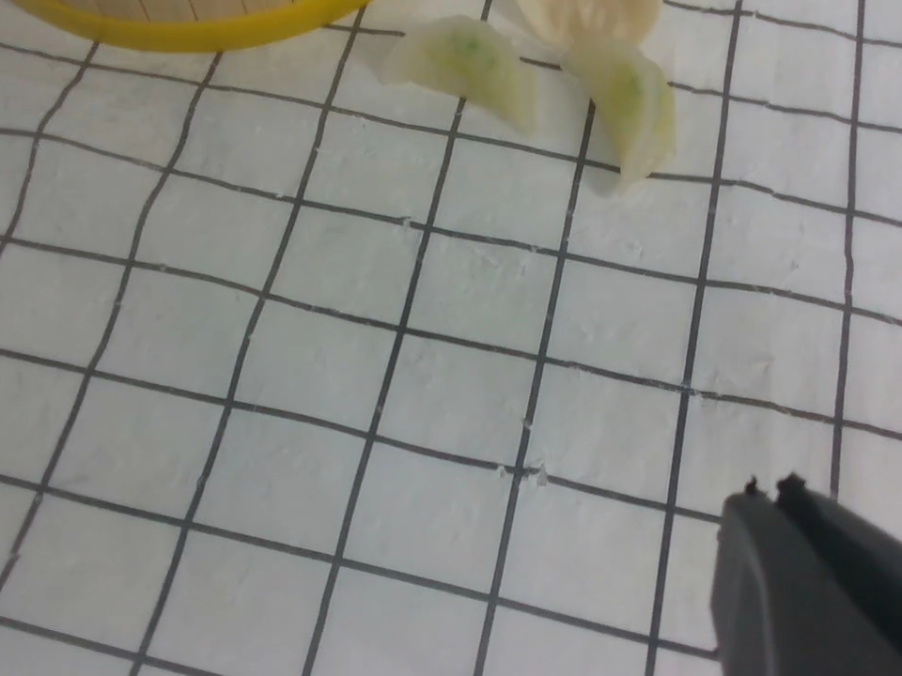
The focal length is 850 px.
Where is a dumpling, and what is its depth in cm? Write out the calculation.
Position in the image: (454, 57)
Endpoints: (401, 39), (535, 89)
Size in the image = √((535 − 401)² + (89 − 39)²) = 143 px
Real size ≈ 5.5 cm
Distance = focal length × real size ÷ size in the image = 850 × 5.5 ÷ 143 = 32.7 cm
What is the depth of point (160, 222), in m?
0.30
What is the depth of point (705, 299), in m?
0.29
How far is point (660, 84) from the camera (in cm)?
29.6
